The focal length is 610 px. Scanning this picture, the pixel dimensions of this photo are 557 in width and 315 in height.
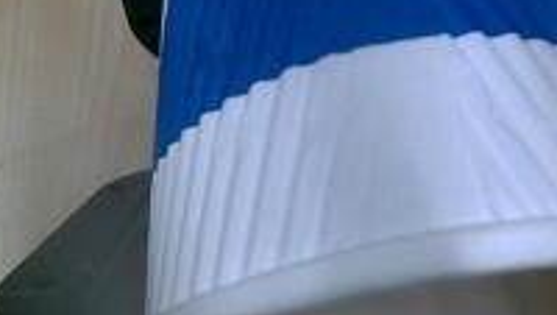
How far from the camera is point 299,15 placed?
5.8 cm

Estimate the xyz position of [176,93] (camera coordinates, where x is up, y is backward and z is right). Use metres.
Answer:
(0.007, -0.066, -0.010)

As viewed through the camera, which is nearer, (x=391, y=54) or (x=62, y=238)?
(x=391, y=54)

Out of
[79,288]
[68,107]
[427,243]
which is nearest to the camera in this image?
[427,243]

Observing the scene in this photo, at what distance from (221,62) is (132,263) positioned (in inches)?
1.14

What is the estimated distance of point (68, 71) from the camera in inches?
8.48

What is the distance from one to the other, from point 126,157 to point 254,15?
0.150 m

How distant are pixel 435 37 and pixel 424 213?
0.016m

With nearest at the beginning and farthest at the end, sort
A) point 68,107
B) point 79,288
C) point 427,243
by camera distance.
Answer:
point 427,243, point 79,288, point 68,107

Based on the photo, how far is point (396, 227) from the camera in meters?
0.046

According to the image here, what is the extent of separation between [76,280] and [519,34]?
5.3 cm

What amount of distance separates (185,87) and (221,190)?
0.046ft

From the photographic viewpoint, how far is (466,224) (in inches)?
1.78

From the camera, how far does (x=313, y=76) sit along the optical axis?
0.178 ft

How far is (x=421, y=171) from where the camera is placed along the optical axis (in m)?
0.048

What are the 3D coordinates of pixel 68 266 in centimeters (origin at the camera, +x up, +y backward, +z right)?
(-1.2, -7.2, -2.4)

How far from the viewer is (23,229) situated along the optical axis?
0.194 meters

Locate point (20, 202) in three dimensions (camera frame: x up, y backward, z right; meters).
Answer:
(-0.014, -0.198, -0.079)

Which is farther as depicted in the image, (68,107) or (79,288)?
(68,107)

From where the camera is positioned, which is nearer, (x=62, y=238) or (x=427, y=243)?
(x=427, y=243)

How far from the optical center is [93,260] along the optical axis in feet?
0.238

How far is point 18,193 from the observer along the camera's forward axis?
199 mm
